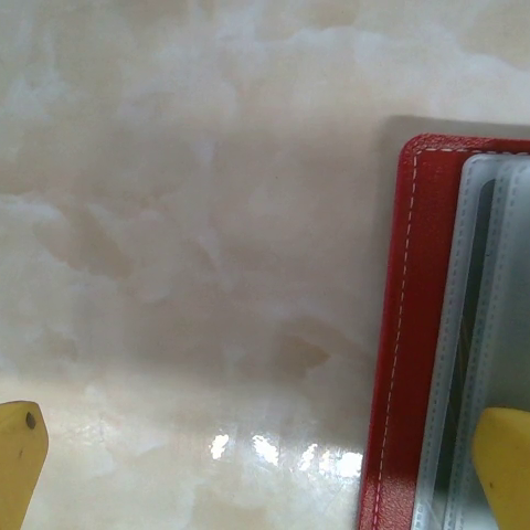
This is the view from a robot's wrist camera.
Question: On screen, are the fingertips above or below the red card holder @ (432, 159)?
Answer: Below

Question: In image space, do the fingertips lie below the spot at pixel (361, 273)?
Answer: Yes

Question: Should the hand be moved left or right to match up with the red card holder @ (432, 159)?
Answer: Right

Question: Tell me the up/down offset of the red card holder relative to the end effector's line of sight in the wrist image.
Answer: 5.2 cm up

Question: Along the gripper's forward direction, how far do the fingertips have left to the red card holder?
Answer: 2.7 cm

